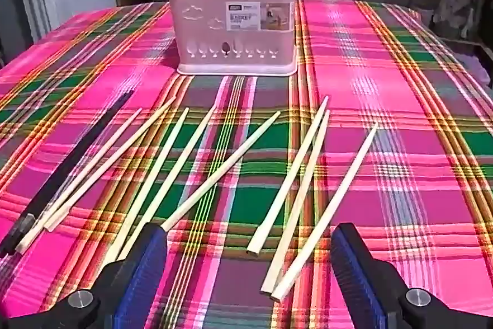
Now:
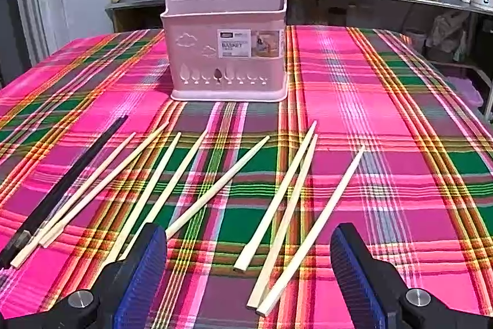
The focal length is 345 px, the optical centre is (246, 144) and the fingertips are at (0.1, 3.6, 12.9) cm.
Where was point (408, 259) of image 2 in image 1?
[424, 243]
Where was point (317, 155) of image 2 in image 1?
[329, 132]
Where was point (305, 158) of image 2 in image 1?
[318, 134]
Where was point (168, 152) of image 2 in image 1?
[176, 128]
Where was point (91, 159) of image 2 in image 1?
[96, 136]
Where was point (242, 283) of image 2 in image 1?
[255, 266]
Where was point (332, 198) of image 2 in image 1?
[346, 177]
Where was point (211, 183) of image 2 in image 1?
[221, 160]
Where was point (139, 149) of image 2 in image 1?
[145, 125]
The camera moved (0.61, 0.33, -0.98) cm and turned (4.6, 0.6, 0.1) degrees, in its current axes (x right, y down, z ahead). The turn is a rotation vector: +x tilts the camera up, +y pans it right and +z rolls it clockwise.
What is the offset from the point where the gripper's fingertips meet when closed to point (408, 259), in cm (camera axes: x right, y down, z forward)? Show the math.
Same point in image 1: (424, 243)
Lens distortion: too large to triangulate
Estimated depth ~ 20.6 cm
Right of the camera ~ 11.1 cm
Down from the camera ~ 7.9 cm
From the fingertips = (right, down, depth) - fingertips = (11.1, 7.9, 20.6) - (0.1, 3.6, 12.9) = (11.0, 4.3, 7.7) cm
Between the fingers? no
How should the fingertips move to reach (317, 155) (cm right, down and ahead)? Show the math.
Same point in image 1: (329, 132)
Lens distortion: small
Without the rotation = (329, 132) rotated by (-4.6, -0.6, -0.1) degrees = (325, 160)
Disparity in x = 325 - 317 = 8 px, too small to triangulate
Estimated depth ~ 31.4 cm
Right of the camera ~ 6.6 cm
Down from the camera ~ 1.1 cm
From the fingertips = (right, down, depth) - fingertips = (6.6, 1.1, 31.4) - (0.1, 3.6, 12.9) = (6.5, -2.5, 18.5) cm
Between the fingers? no
